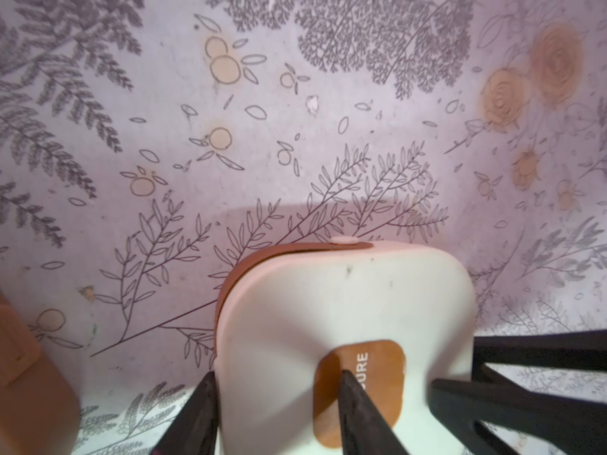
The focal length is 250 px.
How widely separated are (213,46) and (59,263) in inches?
3.45

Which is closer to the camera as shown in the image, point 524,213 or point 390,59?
point 390,59

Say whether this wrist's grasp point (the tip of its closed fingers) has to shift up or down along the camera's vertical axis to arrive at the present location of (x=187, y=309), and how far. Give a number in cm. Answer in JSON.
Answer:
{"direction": "up", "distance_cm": 2.4}

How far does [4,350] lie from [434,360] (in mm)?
148

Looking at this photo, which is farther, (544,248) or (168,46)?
(544,248)

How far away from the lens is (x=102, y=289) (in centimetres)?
8.3

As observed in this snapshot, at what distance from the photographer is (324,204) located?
0.108 meters

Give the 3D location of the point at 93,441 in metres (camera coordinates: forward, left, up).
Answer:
(0.084, 0.077, -0.074)

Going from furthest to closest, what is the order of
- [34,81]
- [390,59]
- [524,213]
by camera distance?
[524,213], [390,59], [34,81]

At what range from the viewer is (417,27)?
0.116 metres

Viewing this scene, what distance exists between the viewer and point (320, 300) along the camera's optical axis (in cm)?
8.4

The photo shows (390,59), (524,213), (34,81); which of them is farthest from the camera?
(524,213)

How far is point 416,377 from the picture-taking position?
103mm

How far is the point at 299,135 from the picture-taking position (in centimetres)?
10.2

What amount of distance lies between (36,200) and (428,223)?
0.155m

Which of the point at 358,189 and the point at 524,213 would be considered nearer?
the point at 358,189

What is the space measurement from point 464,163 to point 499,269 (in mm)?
59

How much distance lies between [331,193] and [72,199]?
93mm

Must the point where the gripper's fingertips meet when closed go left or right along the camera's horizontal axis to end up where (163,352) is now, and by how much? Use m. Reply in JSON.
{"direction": "left", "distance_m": 0.045}

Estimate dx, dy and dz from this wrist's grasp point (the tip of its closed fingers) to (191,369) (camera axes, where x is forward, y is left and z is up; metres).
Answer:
(0.001, 0.035, 0.001)

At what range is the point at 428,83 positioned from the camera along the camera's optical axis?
0.121m

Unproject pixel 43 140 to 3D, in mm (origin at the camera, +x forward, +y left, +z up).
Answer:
(75, 83, 26)

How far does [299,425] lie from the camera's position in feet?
0.285

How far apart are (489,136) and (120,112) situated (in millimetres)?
162

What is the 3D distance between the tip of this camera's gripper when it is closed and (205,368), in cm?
3.1

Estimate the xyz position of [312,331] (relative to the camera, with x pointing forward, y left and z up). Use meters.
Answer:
(0.084, -0.002, -0.032)

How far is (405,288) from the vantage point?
0.096 meters
